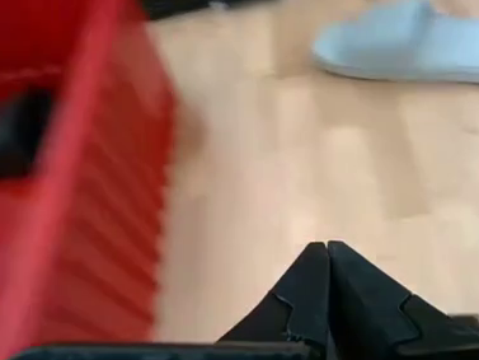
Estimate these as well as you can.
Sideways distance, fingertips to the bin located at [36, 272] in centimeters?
left: 13.5 centimeters
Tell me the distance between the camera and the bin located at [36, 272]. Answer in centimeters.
approximately 21.0 centimeters
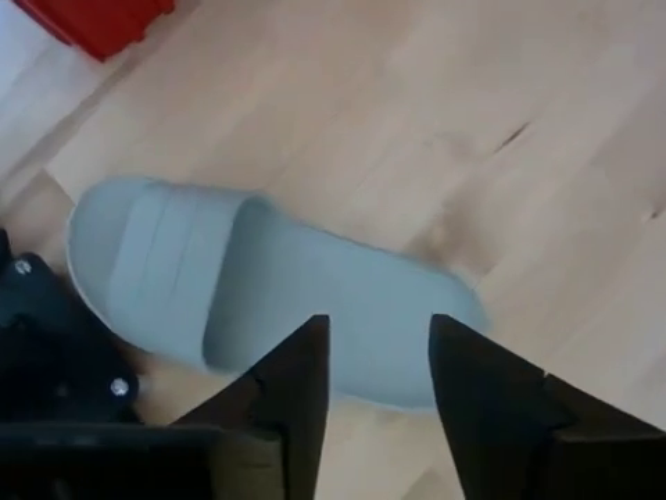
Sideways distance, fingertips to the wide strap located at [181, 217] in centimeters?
left: 8.6 centimeters
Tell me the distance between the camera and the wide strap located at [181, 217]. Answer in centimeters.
approximately 23.4 centimeters
